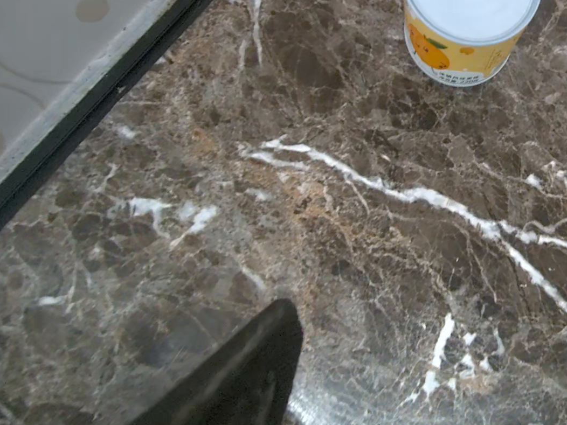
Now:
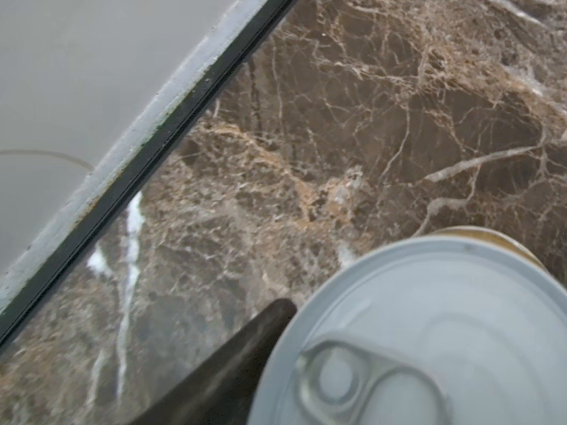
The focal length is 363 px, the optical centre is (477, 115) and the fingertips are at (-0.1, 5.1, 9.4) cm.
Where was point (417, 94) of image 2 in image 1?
out of view
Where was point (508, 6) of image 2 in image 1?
out of view
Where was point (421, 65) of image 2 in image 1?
out of view
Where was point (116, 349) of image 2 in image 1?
[253, 39]
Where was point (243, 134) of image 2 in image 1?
out of view
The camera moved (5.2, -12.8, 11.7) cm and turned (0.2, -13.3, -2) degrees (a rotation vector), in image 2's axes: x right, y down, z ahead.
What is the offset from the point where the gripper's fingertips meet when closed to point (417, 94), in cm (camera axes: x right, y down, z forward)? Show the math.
In image 1: out of view, so can't triangulate
Estimated depth ≈ 14.9 cm
Right of the camera = (x − centre x) × depth / focal length = (417 − 477) × 14.9 / 363 = -2.5 cm
Down from the camera = (y − centre y) × depth / focal length = (94 − 115) × 14.9 / 363 = -0.9 cm
Offset = (right, down, depth) − fingertips = (-2.5, -0.9, 14.9) − (-0.1, 5.1, 9.4) = (-2.4, -6.0, 5.5) cm
Between the fingers? no
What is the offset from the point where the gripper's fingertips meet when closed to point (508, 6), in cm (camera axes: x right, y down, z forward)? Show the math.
In image 1: out of view, so can't triangulate
Estimated depth ≈ 15.5 cm
Right of the camera ≈ 1.3 cm
Down from the camera ≈ -4.4 cm
Offset = (right, down, depth) − fingertips = (1.3, -4.4, 15.5) − (-0.1, 5.1, 9.4) = (1.4, -9.5, 6.1) cm
Between the fingers? no
